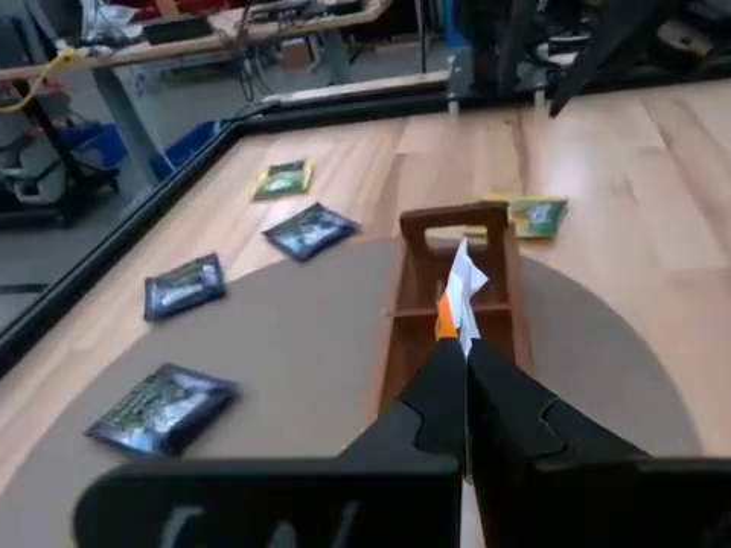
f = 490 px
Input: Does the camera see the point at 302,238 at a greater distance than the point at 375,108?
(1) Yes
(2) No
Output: (2)
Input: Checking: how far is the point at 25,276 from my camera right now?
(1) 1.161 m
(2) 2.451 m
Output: (2)
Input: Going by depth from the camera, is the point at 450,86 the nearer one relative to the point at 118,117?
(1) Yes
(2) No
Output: (1)
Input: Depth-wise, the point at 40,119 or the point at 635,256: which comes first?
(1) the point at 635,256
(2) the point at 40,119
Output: (1)
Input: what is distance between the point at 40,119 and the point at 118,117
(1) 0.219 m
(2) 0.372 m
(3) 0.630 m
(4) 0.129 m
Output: (2)
